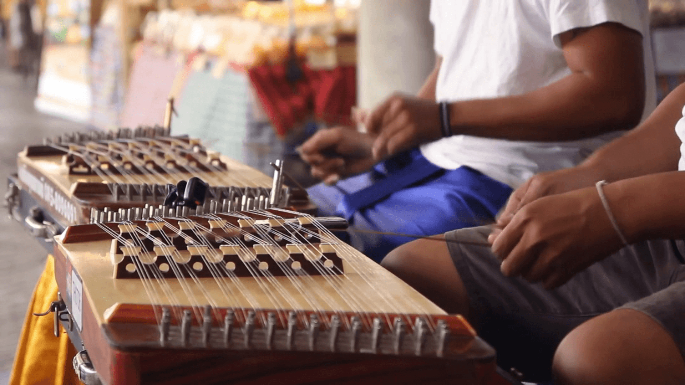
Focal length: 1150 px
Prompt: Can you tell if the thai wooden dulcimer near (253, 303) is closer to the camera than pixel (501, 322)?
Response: yes

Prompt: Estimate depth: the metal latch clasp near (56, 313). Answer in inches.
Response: Looks like 47.6 inches.

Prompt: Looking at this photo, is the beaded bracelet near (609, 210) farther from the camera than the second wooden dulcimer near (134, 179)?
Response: no

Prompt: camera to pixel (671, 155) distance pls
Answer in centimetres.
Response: I'd say 128.3 centimetres.

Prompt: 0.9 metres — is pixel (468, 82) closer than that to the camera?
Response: no

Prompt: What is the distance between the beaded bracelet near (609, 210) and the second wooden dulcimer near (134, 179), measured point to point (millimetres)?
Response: Around 668 millimetres.

